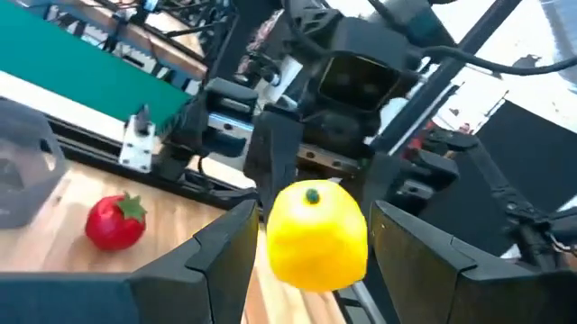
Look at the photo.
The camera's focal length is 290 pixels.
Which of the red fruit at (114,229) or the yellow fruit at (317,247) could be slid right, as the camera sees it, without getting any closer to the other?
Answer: The yellow fruit
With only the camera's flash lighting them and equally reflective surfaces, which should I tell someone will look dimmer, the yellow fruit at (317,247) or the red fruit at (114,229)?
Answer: The red fruit
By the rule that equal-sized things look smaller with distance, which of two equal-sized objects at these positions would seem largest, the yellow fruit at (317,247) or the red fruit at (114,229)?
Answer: The yellow fruit
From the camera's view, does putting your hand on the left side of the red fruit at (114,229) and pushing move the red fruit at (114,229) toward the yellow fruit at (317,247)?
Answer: Yes
